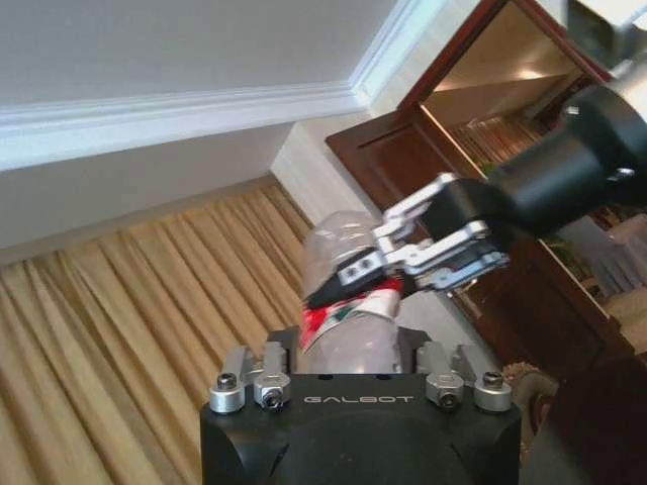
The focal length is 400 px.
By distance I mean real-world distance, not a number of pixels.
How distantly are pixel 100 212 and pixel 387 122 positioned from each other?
66.64 inches

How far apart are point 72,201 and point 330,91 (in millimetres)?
1748

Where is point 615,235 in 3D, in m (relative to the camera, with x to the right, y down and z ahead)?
(2.241, -0.089, 3.055)

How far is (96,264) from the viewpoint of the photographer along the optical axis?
2.193m

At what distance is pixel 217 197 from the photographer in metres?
2.814

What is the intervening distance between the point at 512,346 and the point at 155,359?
1.838m

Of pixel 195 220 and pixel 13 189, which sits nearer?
pixel 13 189

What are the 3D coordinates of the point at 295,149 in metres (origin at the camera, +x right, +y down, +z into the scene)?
(-0.183, -0.606, 2.450)

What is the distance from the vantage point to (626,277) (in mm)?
3103

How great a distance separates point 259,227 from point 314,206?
0.585 m

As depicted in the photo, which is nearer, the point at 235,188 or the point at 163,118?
the point at 163,118

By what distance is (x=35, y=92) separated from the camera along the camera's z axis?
148.9 centimetres

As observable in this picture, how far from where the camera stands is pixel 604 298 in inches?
128.98

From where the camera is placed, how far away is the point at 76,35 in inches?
55.30

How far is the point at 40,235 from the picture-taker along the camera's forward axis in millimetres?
1851

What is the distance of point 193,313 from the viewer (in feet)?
7.620

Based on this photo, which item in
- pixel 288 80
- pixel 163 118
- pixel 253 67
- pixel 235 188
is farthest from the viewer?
pixel 235 188
